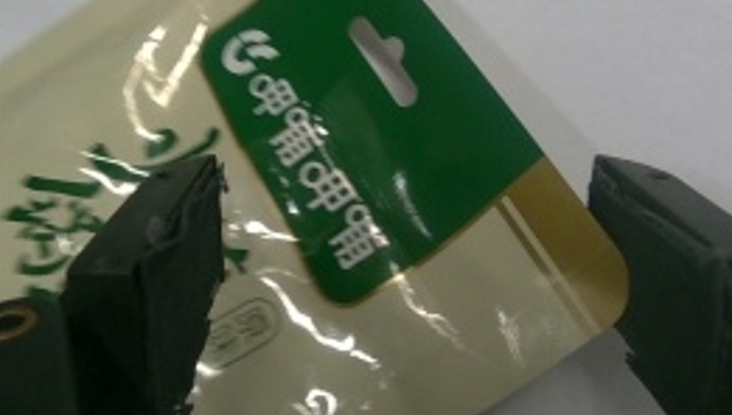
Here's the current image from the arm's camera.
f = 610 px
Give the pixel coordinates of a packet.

(43, 250)

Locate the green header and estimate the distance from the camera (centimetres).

(377, 141), 12 centimetres

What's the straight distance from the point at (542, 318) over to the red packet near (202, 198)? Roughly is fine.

Not in the image

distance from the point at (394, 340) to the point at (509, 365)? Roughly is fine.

Roughly 2 centimetres

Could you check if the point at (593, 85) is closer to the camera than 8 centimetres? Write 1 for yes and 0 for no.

0

